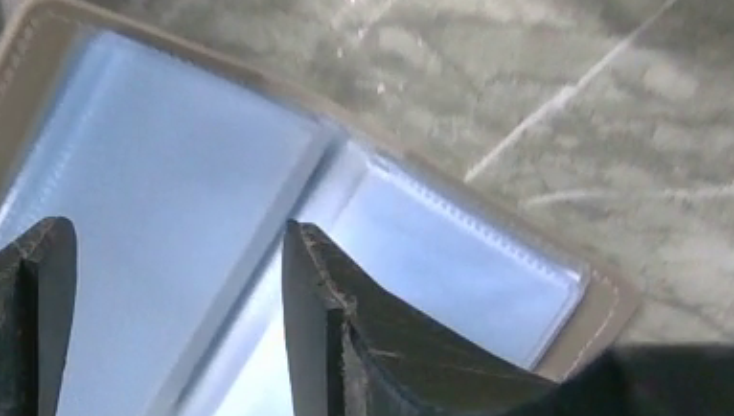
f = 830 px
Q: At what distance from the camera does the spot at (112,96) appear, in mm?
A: About 156 mm
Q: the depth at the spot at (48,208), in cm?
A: About 15.9 cm
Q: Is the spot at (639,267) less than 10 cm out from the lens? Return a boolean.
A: False
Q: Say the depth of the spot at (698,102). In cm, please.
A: About 18.9 cm
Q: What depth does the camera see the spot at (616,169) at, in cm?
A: About 19.4 cm
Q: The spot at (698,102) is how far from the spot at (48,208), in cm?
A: About 13.7 cm
